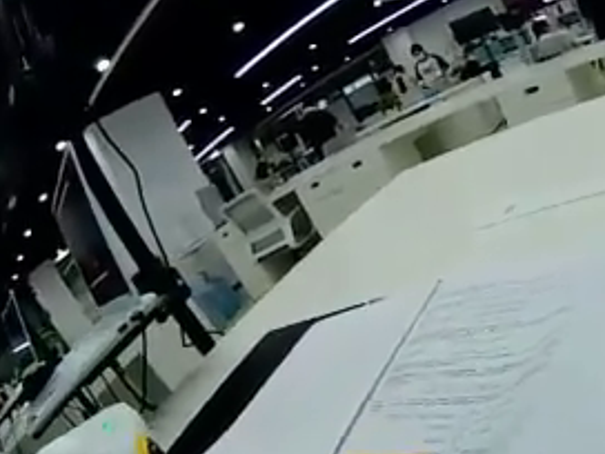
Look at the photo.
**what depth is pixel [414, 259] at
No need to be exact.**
55 cm

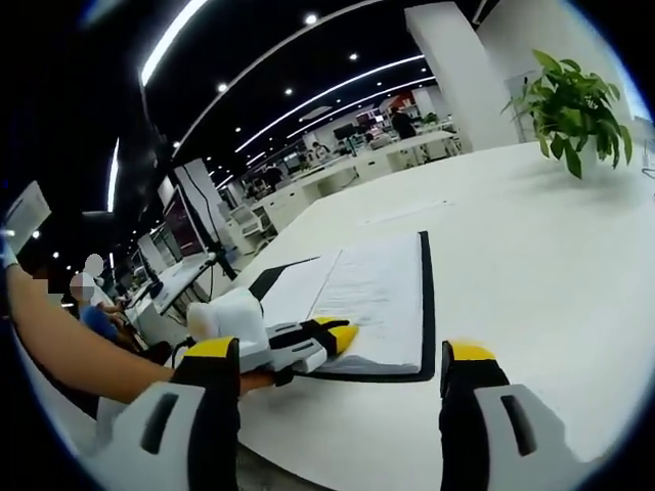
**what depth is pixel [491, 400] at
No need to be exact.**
6 cm

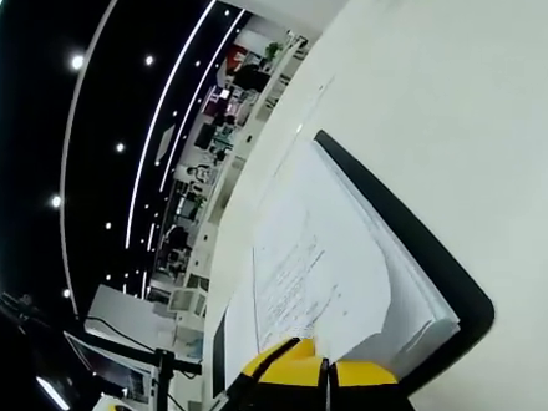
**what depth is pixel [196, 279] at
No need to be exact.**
324 cm

